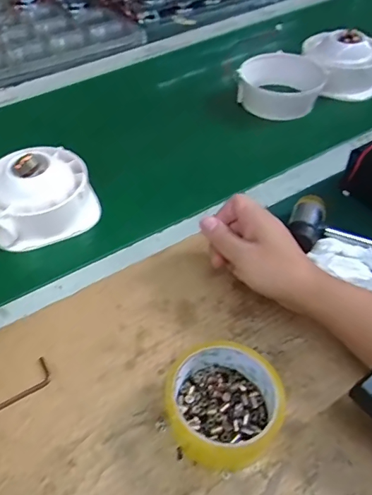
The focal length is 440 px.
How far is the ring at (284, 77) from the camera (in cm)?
70.9
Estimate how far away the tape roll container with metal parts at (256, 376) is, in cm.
35.6
